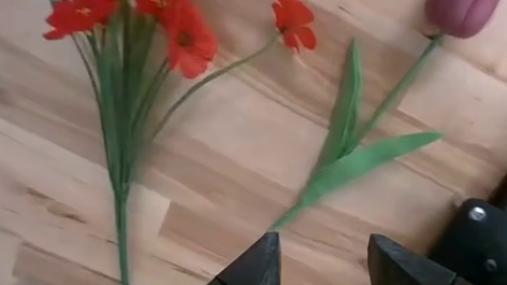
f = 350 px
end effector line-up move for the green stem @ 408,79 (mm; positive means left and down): -60, -42
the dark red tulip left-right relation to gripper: right
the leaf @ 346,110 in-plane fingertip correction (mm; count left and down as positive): -21, -23
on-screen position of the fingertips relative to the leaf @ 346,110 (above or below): below
